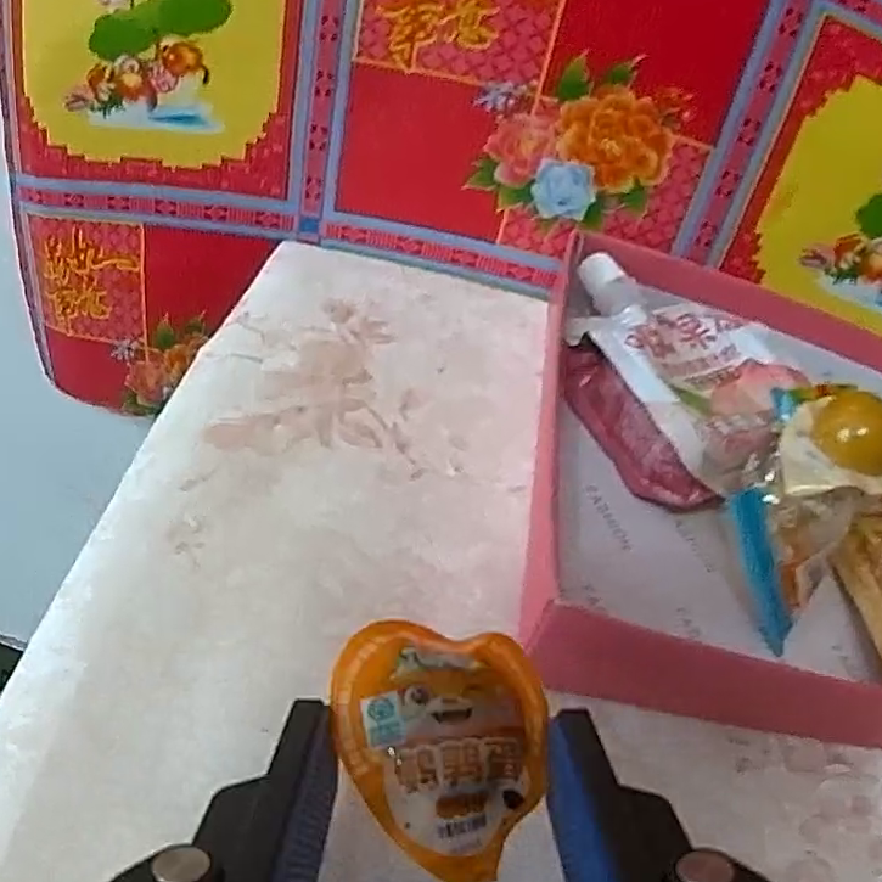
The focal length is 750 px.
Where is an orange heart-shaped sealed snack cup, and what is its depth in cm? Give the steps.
Position in the image: (442, 750)
Edge pixels: (432, 877), (441, 633)
Size in pixels = sqrt((441 - 432)**2 + (877 - 633)**2) = 244 px
Physical size ~ 4.1 cm
Distance from the camera = focal length * physical size / size in pixels = 750 * 4.1 / 244 = 12.6 cm
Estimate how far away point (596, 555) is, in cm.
19.8
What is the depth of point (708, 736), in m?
0.170
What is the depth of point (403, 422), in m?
0.218
